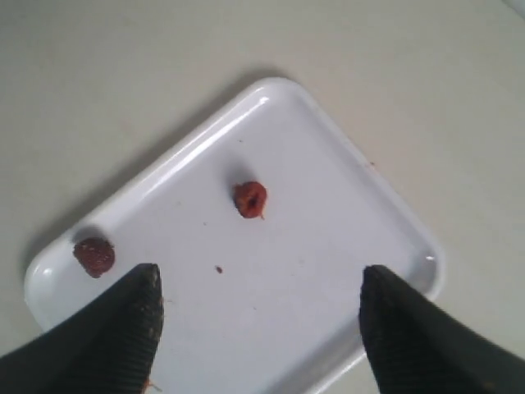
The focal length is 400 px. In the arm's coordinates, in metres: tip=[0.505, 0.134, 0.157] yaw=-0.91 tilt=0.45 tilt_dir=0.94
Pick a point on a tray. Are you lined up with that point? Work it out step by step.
Tray: at (267, 324)
Spot straight below the gripper: (287, 242)
Error right in the image ≈ -0.014 m
Error up in the image ≈ -0.059 m
Image right, in the arm's axes = (cos(yaw), sin(yaw)) = (cos(-0.91), sin(-0.91)) = (0.614, -0.790)
Image up, in the arm's axes = (-sin(yaw), cos(yaw)) = (0.790, 0.614)
Move = error right × image right + error up × image up = -0.014 × (0.614, -0.790) + (-0.059) × (0.790, 0.614) = (-0.055, -0.025) m
Target = tip + move = (0.505, 0.134) + (-0.055, -0.025) = (0.450, 0.109) m
Distance to move = √((-0.055)² + (-0.025)²) = 0.060 m
Lined up (within 0.02 m)? 0.060 ≥ 0.02, so no
